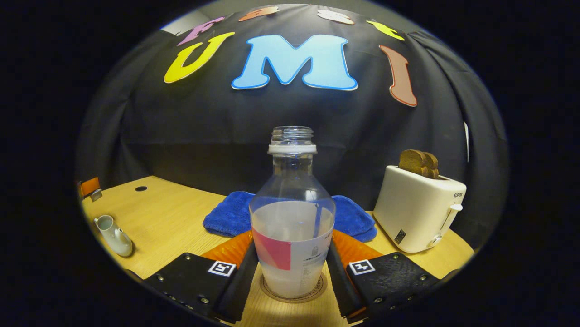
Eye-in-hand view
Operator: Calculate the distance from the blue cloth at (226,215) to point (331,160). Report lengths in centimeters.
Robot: 29.7 cm
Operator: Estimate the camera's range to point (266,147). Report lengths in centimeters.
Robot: 36.9 cm
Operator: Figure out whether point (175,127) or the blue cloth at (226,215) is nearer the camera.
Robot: the blue cloth at (226,215)
